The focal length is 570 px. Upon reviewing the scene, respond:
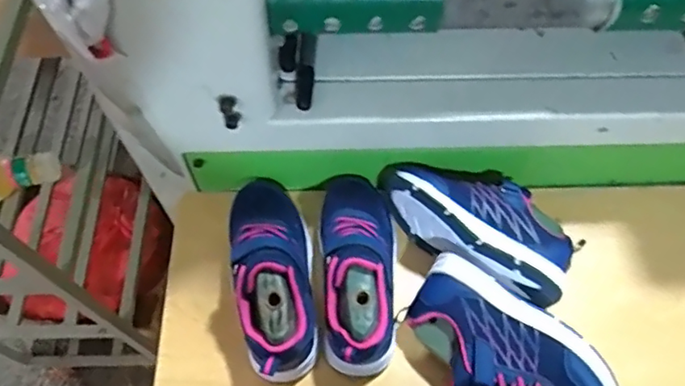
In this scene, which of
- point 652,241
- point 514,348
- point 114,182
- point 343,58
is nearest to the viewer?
point 514,348

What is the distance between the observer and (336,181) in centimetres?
61.4

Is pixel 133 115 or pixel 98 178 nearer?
pixel 133 115

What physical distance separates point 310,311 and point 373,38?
10.82 inches

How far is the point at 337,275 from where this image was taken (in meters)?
0.512

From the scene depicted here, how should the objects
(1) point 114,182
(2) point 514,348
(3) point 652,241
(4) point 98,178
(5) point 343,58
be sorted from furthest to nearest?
(1) point 114,182 → (4) point 98,178 → (3) point 652,241 → (5) point 343,58 → (2) point 514,348

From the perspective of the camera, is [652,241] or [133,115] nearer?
[133,115]

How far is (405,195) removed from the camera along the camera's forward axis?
0.571 metres

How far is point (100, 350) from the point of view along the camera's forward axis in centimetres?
117.7

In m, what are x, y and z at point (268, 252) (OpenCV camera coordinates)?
(-0.067, 0.053, 0.511)

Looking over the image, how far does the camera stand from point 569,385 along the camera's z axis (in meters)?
0.486

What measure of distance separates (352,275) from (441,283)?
3.55 inches

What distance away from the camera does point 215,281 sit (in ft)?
1.921

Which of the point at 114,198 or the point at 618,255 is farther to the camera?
the point at 114,198

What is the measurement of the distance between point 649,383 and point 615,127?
247 millimetres

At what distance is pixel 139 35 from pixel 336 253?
0.242m

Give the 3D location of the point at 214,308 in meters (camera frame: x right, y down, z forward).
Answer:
(-0.129, 0.116, 0.572)

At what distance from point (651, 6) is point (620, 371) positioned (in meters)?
0.338

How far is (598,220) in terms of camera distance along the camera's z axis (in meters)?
0.626

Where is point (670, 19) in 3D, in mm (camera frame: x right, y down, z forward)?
(273, -144, 473)

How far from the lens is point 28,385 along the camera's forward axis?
4.139ft

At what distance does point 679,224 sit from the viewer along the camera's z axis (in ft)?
2.050

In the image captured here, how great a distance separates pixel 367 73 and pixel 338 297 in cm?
21.6
